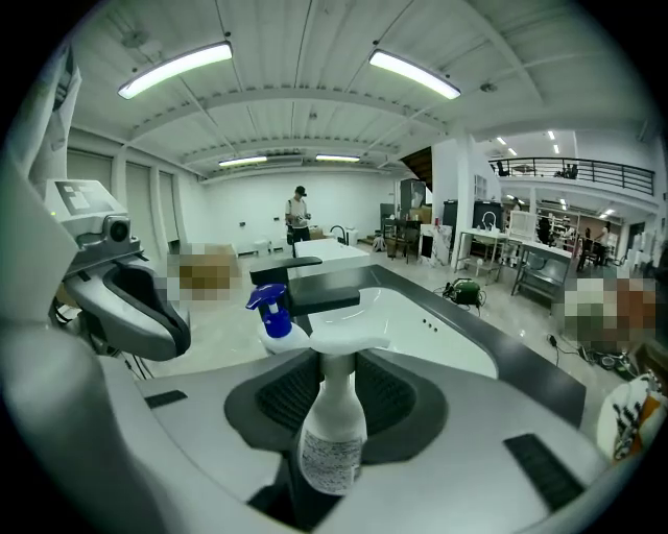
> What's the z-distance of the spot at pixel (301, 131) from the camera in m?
2.86 m
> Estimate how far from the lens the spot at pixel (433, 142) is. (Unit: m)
2.67 m
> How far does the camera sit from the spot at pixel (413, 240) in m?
3.43 m
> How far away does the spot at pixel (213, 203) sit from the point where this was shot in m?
4.15 m
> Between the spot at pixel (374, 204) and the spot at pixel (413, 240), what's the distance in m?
2.37 m
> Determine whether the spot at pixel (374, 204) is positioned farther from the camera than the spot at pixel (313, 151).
Yes
